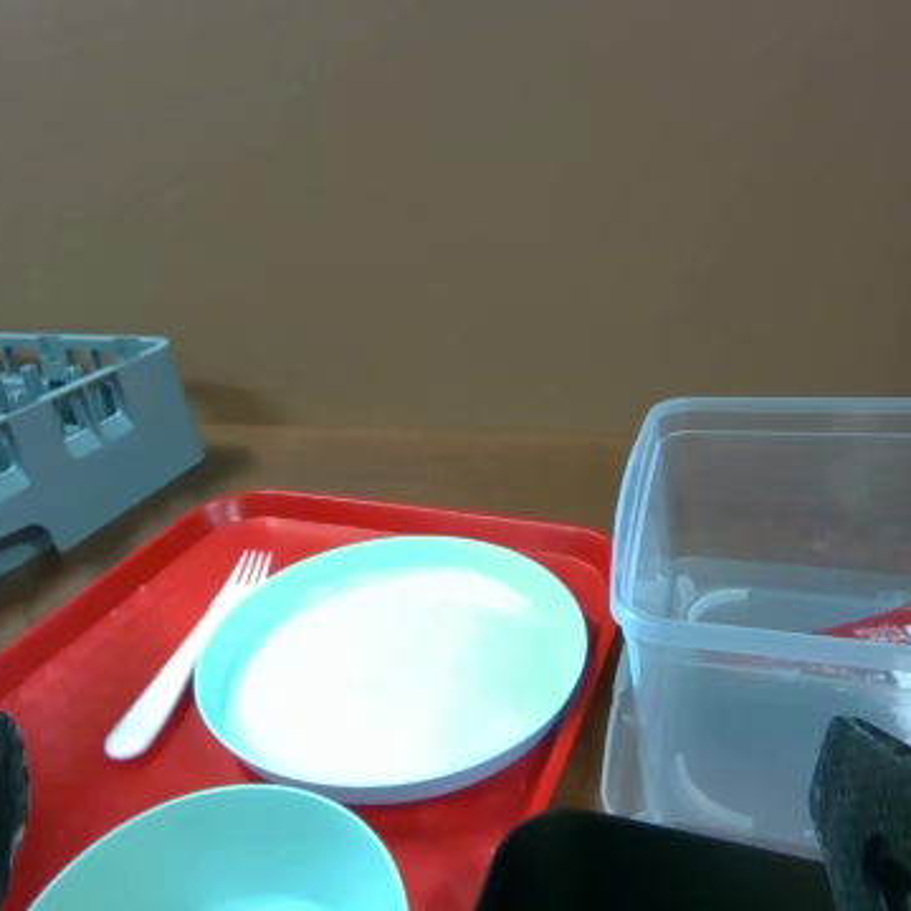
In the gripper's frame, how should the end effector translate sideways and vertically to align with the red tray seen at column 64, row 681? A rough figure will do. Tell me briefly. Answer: It's 18 cm to the left and 21 cm down.
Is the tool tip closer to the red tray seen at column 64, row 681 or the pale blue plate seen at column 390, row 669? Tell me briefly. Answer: It's the pale blue plate that's closer.
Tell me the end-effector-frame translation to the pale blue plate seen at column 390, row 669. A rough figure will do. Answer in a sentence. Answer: The gripper should go 2 cm to the left, 19 cm down and 24 cm forward.
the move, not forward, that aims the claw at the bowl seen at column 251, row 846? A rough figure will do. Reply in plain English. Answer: 6 cm to the left and 17 cm down to line up with the bowl seen at column 251, row 846.
